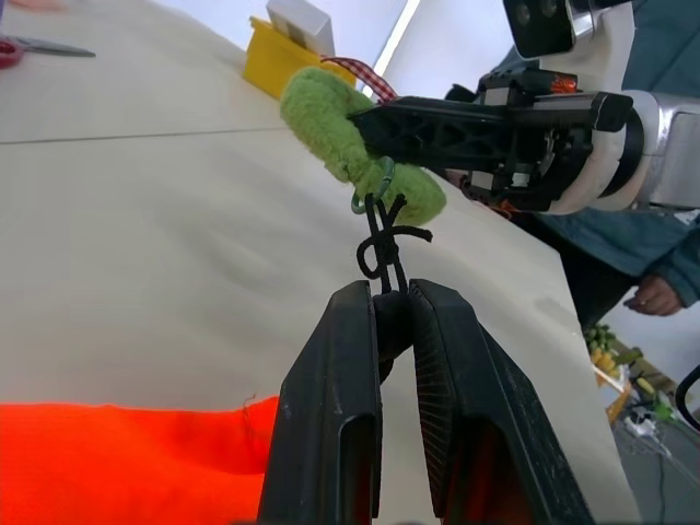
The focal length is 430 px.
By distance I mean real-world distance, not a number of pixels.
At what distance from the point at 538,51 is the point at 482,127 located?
0.05 meters

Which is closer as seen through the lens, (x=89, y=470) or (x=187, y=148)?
(x=89, y=470)

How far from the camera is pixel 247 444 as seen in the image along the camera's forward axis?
14.8 cm

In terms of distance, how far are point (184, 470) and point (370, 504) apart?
9.1cm

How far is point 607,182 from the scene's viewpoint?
0.20m

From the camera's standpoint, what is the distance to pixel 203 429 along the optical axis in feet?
0.48

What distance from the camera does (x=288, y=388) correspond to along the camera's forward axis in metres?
0.07

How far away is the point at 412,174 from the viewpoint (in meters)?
0.17

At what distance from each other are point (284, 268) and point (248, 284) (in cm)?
3.5

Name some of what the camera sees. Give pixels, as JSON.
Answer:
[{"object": "black cord", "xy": [381, 242]}]

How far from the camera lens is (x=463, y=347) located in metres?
0.07

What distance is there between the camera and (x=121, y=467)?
0.405 feet

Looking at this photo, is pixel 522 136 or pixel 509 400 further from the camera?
pixel 522 136

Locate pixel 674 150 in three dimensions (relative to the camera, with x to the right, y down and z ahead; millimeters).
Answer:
(153, -54, 201)

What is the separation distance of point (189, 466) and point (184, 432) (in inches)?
0.48

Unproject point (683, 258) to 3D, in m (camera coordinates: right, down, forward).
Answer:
(0.661, -0.011, 0.845)

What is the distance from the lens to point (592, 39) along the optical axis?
0.19 meters

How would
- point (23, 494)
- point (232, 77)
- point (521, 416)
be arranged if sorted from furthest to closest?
point (232, 77)
point (23, 494)
point (521, 416)
